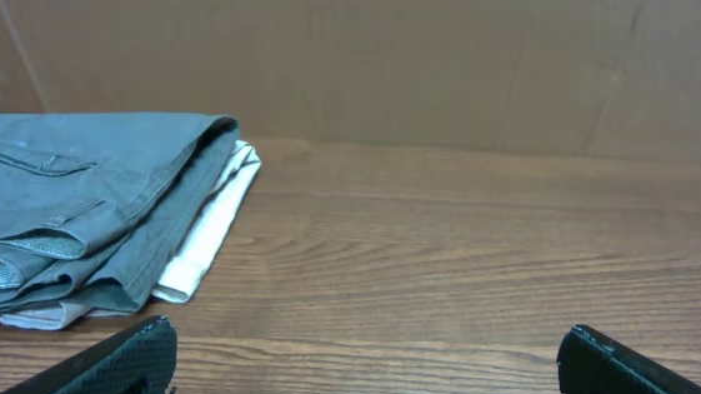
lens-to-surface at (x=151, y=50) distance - 553 millimeters
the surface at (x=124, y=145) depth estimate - 397 millimeters
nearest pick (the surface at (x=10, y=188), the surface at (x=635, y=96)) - the surface at (x=10, y=188)
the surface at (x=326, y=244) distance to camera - 400 millimeters
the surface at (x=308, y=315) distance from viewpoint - 319 millimeters
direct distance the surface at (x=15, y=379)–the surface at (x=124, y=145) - 211 millimeters
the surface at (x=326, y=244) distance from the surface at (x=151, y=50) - 375 millimeters
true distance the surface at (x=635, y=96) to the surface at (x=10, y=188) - 750 millimeters
